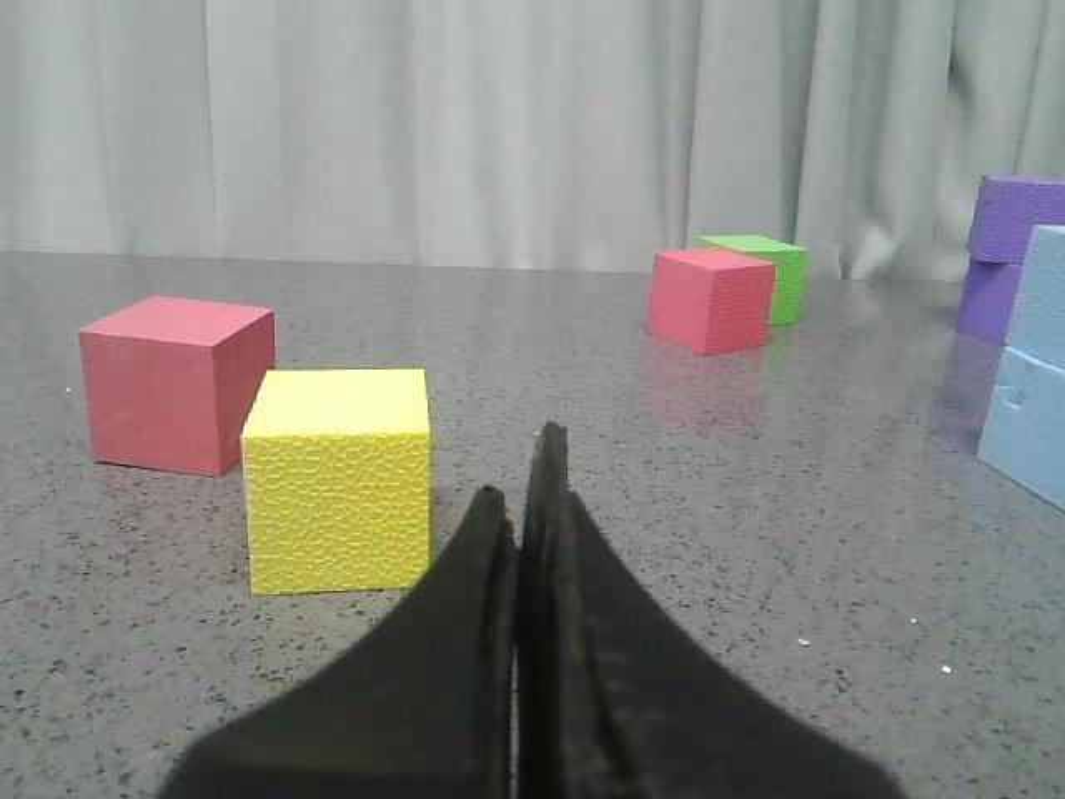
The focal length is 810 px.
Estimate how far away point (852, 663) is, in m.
0.263
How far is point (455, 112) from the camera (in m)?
0.745
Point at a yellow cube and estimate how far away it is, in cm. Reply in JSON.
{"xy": [338, 441], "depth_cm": 26.5}
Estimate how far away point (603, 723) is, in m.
0.065
